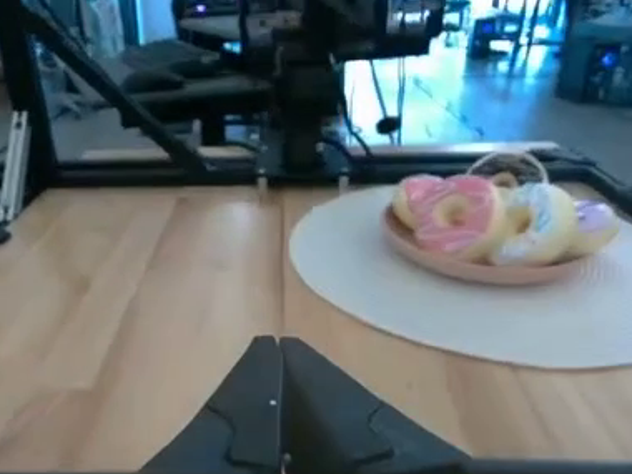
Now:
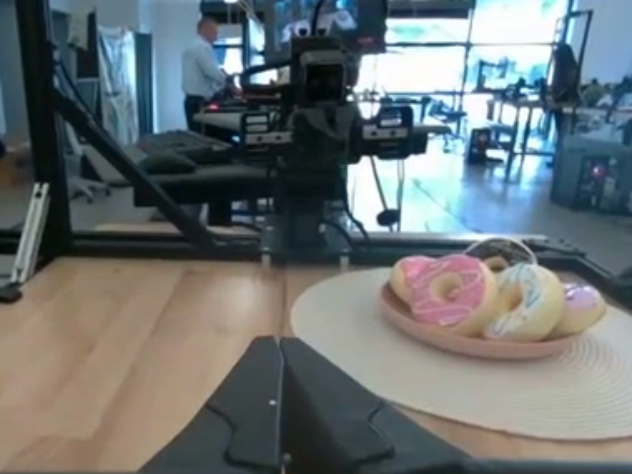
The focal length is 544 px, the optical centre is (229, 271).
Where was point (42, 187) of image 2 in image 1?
[21, 115]
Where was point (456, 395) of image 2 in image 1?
[462, 325]
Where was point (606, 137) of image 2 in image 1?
[618, 21]
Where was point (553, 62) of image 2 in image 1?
out of view
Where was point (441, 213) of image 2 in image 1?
[441, 113]
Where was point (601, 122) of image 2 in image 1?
[614, 4]
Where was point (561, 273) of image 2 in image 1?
[571, 187]
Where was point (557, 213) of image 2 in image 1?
[563, 108]
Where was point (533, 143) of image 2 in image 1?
[540, 32]
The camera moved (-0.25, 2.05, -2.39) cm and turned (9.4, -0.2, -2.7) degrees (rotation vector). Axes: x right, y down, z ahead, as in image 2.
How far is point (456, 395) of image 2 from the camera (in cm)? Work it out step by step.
In image 1: (462, 325)
Lens distortion: small
Without the rotation = (462, 325) rotated by (-9.4, 0.2, 2.7) degrees = (467, 429)
Disparity in y = 429 - 395 = 34 px
Pixels from centre = 429 - 271 = 158 px
Depth = (focal length * move down - pixels from centre * move ahead) / disparity = (544 * 2.05 - 158 * (-2.39)) / 34 = (1115.2 - (-377.62)) / 34 = 1492.82 / 34 = 43.9 cm
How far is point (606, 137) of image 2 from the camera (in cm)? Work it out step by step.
In image 1: (618, 21)
Lens distortion: small
Without the rotation = (618, 21) rotated by (-9.4, 0.2, 2.7) degrees = (608, 139)
Disparity in x = 608 - 606 = 2 px, too small to triangulate
Depth: about 443.2 cm
